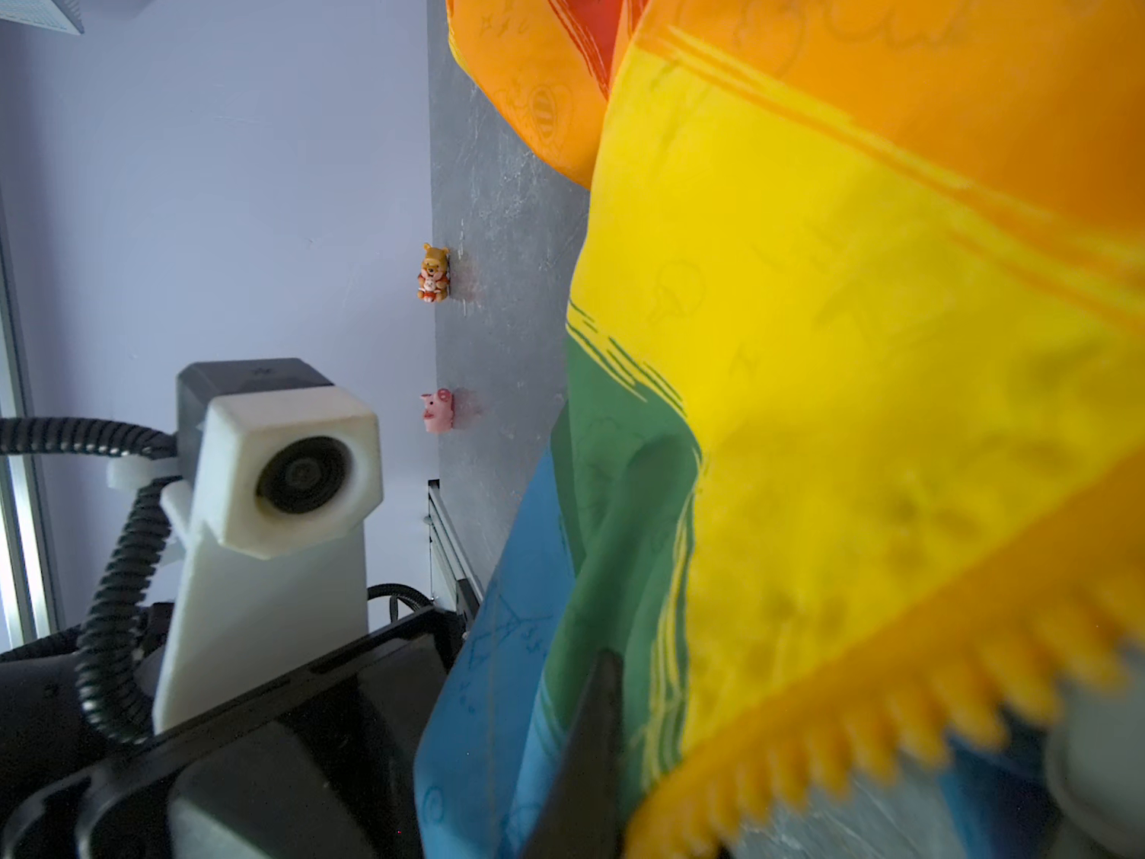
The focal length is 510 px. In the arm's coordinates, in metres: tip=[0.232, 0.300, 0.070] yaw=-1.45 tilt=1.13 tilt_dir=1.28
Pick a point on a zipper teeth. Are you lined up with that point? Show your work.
Zipper teeth: at (703, 822)
Going straight down, the gripper lands at: (830, 601)
Error right in the picture ≈ 0.036 m, after correcting for the viewing angle (in raw pixels, the point is left of the landing spot)
Error up in the picture ≈ 0.008 m, after correcting for the viewing angle (in raw pixels, the point is below the landing spot)
Picture right, in the arm's axes = (cos(yaw), sin(yaw)) = (cos(-1.45), sin(-1.45)) = (0.121, -0.993)
Picture up, in the arm's axes = (-sin(yaw), cos(yaw)) = (0.993, 0.121)
Move = error right * picture right + error up * picture up = 0.036 * (0.121, -0.993) + 0.008 * (0.993, 0.121) = (0.012, -0.035) m
New position = tip + move = (0.232, 0.300) + (0.012, -0.035) = (0.244, 0.265) m
Distance to move = sqrt(0.012^2 + (-0.035)^2) = 0.037 m
Lined up (within 0.02 m)? 0.037 >= 0.02, so no
